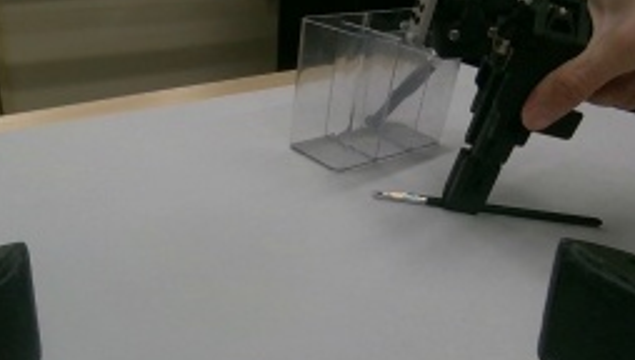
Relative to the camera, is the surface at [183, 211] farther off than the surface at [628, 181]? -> No.
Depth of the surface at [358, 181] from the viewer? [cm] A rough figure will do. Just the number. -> 40
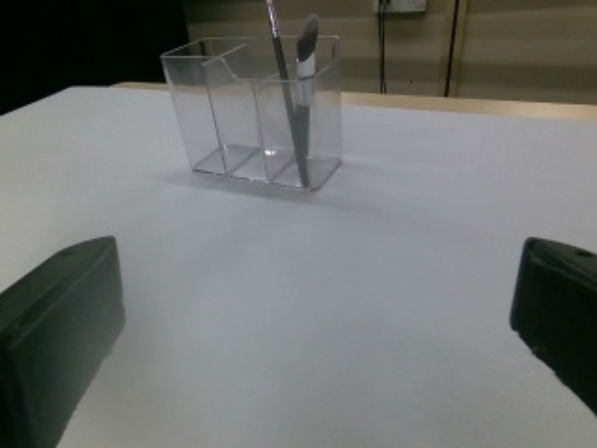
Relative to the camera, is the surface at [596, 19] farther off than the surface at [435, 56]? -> No.
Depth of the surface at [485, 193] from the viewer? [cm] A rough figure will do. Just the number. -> 29
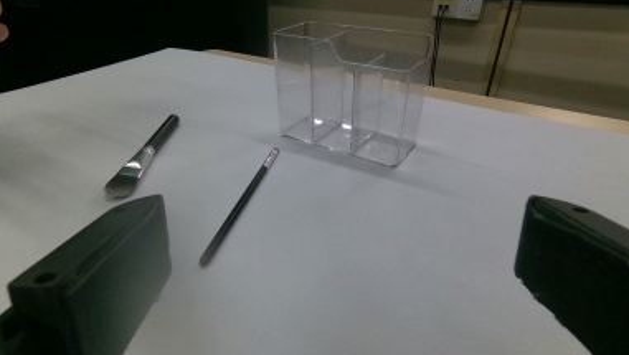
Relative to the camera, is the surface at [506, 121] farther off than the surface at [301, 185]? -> Yes.
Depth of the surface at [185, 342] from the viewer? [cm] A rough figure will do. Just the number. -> 18
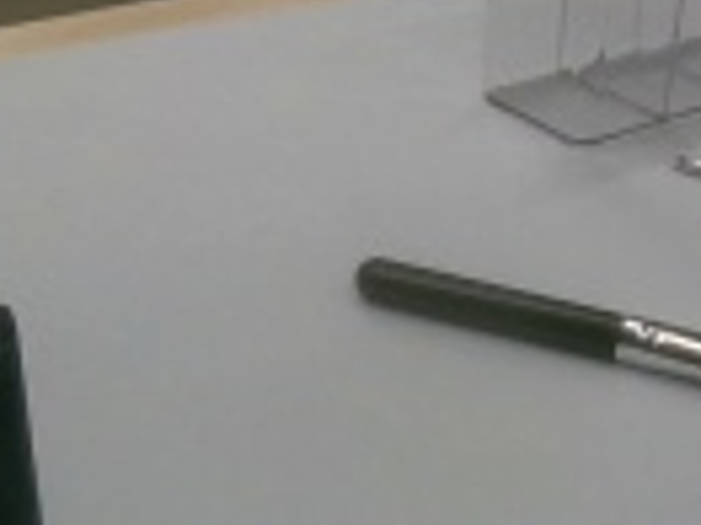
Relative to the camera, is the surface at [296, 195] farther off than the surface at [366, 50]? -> No.
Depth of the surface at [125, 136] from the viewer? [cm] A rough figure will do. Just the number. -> 41
